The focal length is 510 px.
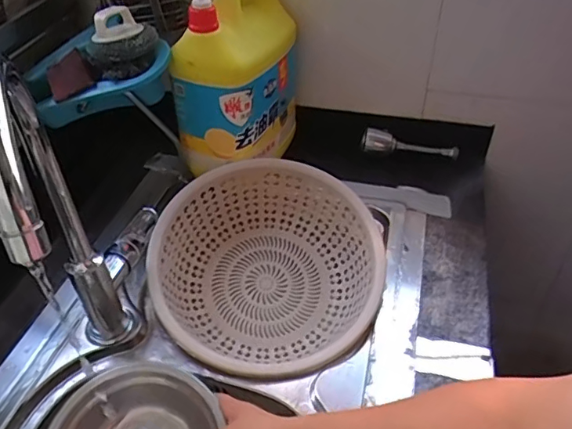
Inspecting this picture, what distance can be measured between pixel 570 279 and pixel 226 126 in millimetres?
702

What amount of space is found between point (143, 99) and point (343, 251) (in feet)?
1.153

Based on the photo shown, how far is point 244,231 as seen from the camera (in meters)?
0.790

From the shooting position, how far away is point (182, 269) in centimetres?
72.8

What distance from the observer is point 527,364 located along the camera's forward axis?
42.94 inches

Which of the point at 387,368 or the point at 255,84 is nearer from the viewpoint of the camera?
the point at 387,368

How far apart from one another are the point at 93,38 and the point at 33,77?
10.6cm

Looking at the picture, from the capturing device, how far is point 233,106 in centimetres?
67.0

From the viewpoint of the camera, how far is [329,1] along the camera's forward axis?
78.0 centimetres

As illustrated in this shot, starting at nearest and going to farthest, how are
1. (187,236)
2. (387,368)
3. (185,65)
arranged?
(387,368) → (185,65) → (187,236)

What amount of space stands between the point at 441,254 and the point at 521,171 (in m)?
0.303

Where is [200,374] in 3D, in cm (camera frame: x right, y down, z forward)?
(-9.8, 18.5, 60.0)

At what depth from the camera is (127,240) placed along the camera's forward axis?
0.626 m

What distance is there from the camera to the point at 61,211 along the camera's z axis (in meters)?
0.493

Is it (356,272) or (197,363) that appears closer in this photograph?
(197,363)

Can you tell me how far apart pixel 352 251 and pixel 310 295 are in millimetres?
87

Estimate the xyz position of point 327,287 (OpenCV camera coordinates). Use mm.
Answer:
(59, 105, 747)

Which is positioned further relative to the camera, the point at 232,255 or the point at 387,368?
the point at 232,255

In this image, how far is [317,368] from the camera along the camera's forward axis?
0.595 m

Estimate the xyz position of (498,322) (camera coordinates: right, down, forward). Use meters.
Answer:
(0.438, 0.221, 1.075)

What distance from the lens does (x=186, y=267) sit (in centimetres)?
73.5

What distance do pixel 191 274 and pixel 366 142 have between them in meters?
0.353

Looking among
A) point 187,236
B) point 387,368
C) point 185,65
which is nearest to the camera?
point 387,368
